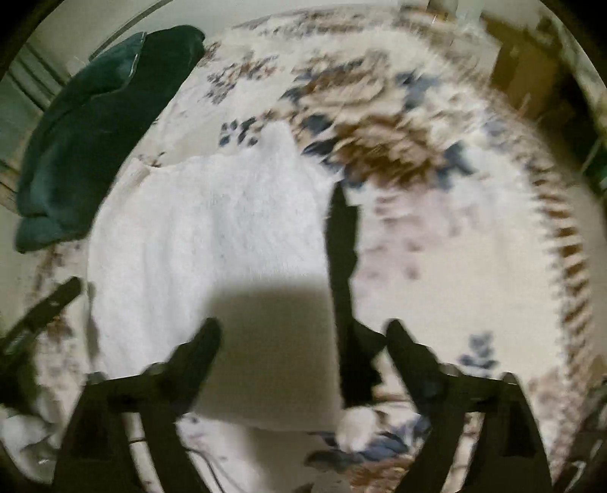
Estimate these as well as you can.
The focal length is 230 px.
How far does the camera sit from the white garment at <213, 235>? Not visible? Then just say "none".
Approx. 18.5cm.
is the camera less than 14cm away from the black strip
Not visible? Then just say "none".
No.
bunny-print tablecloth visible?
No.
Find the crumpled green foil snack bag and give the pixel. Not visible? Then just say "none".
none
